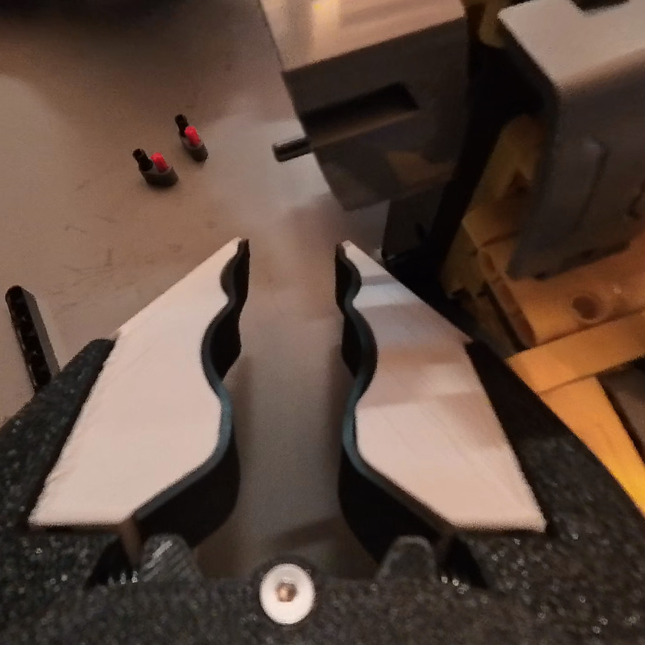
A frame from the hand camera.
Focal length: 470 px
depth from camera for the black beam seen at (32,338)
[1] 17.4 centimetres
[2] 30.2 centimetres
[1]
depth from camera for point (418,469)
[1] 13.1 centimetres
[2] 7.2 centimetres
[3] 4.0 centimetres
[2]
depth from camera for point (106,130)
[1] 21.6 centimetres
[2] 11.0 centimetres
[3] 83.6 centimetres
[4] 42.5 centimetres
[1]
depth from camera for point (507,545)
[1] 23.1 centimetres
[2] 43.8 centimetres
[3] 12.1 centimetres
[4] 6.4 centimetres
[4]
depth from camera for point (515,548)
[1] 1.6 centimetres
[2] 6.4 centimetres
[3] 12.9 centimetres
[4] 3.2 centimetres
[2]
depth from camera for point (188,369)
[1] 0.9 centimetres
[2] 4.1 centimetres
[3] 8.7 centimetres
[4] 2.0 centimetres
[3]
